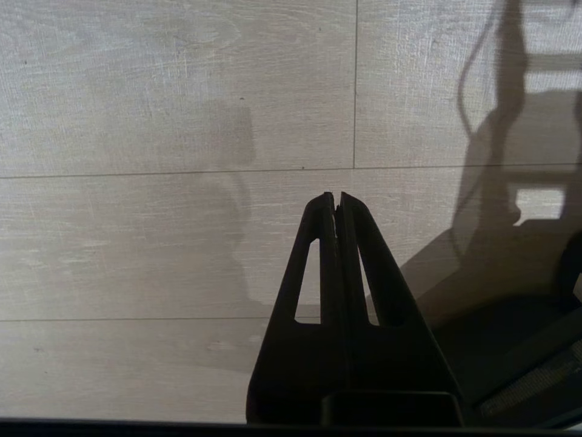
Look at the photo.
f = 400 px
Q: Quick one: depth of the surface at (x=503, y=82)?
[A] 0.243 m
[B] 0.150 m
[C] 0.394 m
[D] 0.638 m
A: [C]
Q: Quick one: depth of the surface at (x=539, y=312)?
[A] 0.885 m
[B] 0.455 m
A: [B]
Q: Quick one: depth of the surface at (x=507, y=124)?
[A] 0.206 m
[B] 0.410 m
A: [B]
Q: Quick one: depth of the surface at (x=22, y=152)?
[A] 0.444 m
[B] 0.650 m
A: [A]
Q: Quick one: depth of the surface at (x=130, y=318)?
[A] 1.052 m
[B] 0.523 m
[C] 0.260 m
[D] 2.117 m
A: [B]
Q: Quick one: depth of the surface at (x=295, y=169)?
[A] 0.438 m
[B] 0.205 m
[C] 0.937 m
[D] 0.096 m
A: [A]
